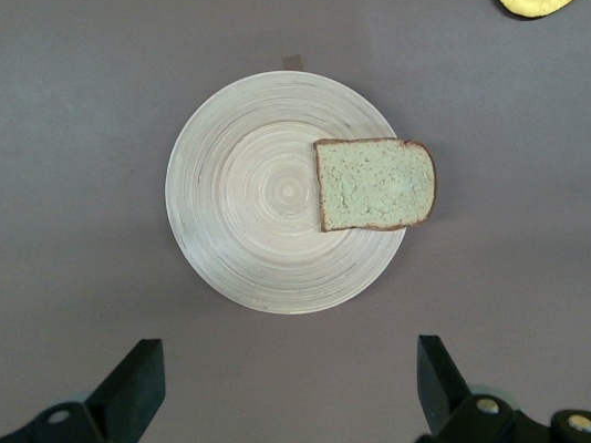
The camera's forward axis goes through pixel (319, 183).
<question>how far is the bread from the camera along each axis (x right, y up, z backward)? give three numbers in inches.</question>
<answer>(2.7, 0.0, -20.1)</answer>
